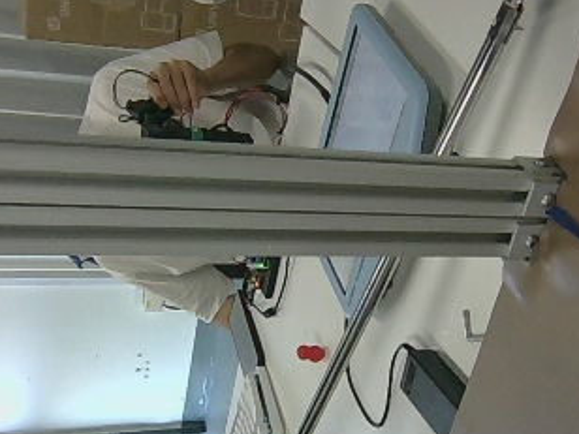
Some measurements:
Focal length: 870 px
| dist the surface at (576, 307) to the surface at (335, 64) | 616 mm |
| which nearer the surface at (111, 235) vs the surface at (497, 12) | The surface at (111, 235) |
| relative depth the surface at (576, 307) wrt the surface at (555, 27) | -148 mm |
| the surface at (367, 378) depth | 1004 mm |
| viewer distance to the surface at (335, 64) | 1108 mm |
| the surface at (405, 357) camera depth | 918 mm |
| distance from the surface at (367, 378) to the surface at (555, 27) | 467 mm |
